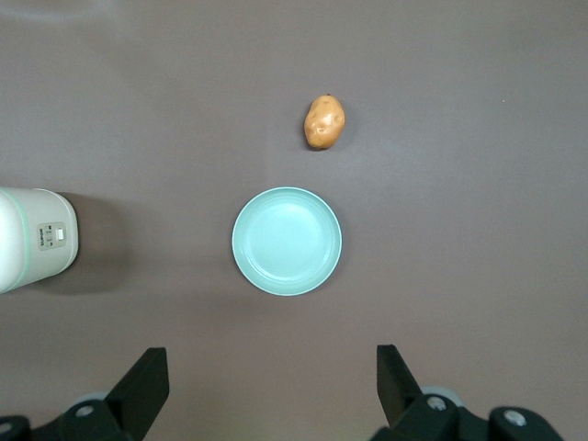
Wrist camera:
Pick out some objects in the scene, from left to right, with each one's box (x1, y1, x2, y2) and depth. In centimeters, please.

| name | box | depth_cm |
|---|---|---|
| turquoise plate | [232, 187, 342, 296] | 65.5 |
| brown potato | [304, 95, 345, 149] | 59.8 |

